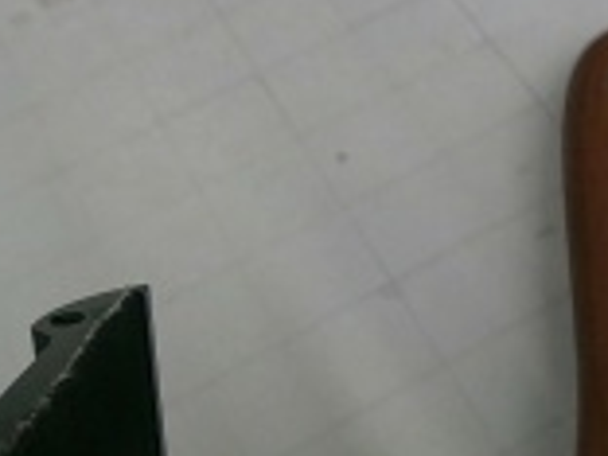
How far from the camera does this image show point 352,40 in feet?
0.626

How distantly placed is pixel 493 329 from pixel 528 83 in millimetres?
57

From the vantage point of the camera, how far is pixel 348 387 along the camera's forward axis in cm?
15.3

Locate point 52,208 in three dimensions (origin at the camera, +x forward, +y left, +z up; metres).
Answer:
(0.180, 0.051, 0.004)

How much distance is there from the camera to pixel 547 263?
6.27 inches

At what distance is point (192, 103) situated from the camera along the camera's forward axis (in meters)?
0.188

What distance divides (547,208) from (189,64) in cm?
8.5

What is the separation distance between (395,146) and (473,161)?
0.016m

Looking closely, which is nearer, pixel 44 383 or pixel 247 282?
pixel 44 383

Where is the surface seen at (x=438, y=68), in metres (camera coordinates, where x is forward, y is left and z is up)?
(0.184, -0.029, 0.034)

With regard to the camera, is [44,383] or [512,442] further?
[512,442]

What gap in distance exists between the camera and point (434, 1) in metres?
0.193

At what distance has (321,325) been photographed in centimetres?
15.9

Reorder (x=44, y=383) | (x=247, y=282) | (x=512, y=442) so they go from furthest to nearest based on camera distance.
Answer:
(x=247, y=282), (x=512, y=442), (x=44, y=383)

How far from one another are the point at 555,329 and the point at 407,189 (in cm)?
4.1

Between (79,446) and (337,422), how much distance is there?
7.9 centimetres

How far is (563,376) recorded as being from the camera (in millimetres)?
148

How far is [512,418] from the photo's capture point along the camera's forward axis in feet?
0.478

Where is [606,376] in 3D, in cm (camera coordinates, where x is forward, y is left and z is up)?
(14.2, -5.2, -2.6)

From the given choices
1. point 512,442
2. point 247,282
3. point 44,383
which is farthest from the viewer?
point 247,282

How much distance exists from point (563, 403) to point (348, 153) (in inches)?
2.62

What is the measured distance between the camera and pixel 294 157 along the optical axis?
178 mm
